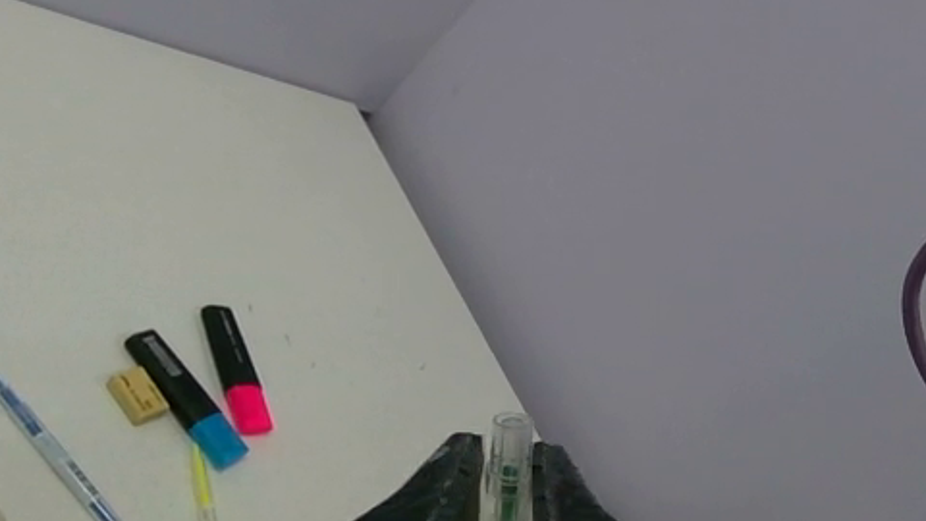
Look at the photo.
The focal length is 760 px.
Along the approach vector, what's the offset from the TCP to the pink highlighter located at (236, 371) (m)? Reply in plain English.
The along-axis distance from the fingertips to the pink highlighter located at (236, 371) works out to 0.257 metres.
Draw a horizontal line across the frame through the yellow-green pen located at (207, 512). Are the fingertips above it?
Yep.
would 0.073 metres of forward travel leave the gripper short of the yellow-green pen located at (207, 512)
Yep
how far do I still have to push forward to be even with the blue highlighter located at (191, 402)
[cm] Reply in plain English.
In the pointing direction, the distance still to close between the jaws and the blue highlighter located at (191, 402) is 21.3 centimetres.
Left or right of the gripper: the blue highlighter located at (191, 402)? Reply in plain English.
To center on the blue highlighter located at (191, 402), the arm must translate left.
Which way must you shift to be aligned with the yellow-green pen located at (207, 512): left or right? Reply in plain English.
To grasp the yellow-green pen located at (207, 512), the jaws have to slide left.
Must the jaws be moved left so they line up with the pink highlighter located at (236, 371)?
Yep
